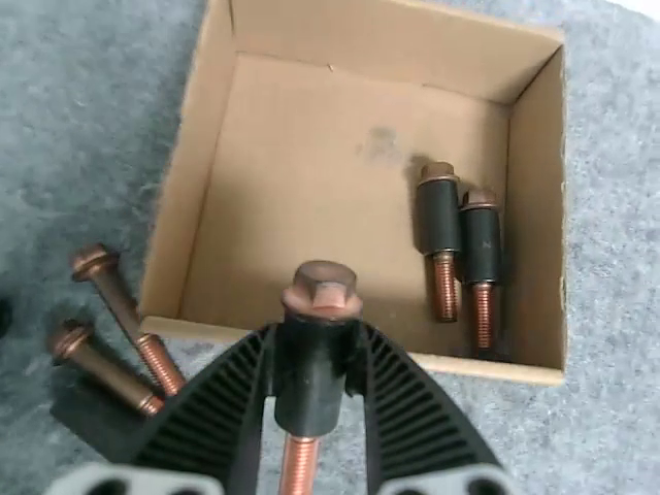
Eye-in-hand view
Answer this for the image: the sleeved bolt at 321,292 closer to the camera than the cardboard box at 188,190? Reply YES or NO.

YES

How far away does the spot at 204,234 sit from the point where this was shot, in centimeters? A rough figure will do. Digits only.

22

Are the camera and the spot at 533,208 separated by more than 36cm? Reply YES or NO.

NO

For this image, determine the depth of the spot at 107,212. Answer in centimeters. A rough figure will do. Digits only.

22

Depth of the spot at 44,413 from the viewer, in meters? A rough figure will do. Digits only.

0.19

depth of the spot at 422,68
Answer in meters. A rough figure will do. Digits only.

0.24

